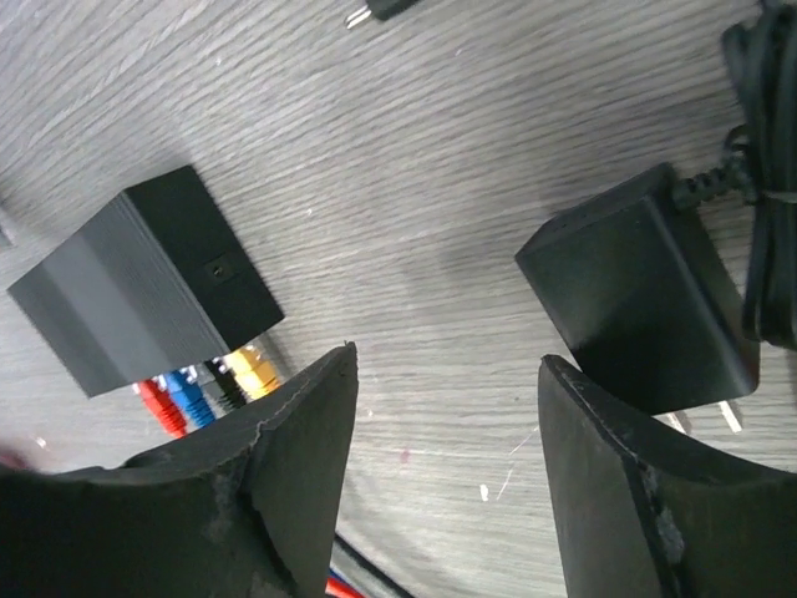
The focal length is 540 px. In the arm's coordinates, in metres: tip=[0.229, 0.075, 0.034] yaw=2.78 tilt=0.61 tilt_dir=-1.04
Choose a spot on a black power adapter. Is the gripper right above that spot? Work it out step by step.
Black power adapter: pixel (619, 262)
Going straight down, the gripper lands at: (480, 321)
Error right in the picture ≈ 0.042 m
Error up in the picture ≈ 0.037 m
Picture right, in the arm's axes = (cos(yaw), sin(yaw)) = (cos(2.78), sin(2.78)) = (-0.935, 0.354)
Picture up, in the arm's axes = (-sin(yaw), cos(yaw)) = (-0.354, -0.935)
Move = error right × picture right + error up × picture up = 0.042 × (-0.935, 0.354) + 0.037 × (-0.354, -0.935) = (-0.052, -0.020) m
Goal = tip + move = (0.229, 0.075) + (-0.052, -0.020) = (0.177, 0.055) m
Length of the move = √((-0.052)² + (-0.020)²) = 0.056 m
Lined up (within 0.02 m)? 0.056 ≥ 0.02, so no
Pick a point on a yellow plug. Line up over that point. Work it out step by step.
Yellow plug: pixel (257, 379)
Going straight down, the gripper lands at: (480, 321)
Error right in the picture ≈ -0.089 m
Error up in the picture ≈ -0.045 m
Picture right, in the arm's axes = (cos(yaw), sin(yaw)) = (cos(2.78), sin(2.78)) = (-0.935, 0.354)
Picture up, in the arm's axes = (-sin(yaw), cos(yaw)) = (-0.354, -0.935)
Move = error right × picture right + error up × picture up = -0.089 × (-0.935, 0.354) + (-0.045) × (-0.354, -0.935) = (0.099, 0.011) m
Goal = tip + move = (0.229, 0.075) + (0.099, 0.011) = (0.328, 0.086) m
Length of the move = √(0.099² + 0.011²) = 0.100 m
Lined up to begin with (within 0.02 m)? 0.100 ≥ 0.02, so no
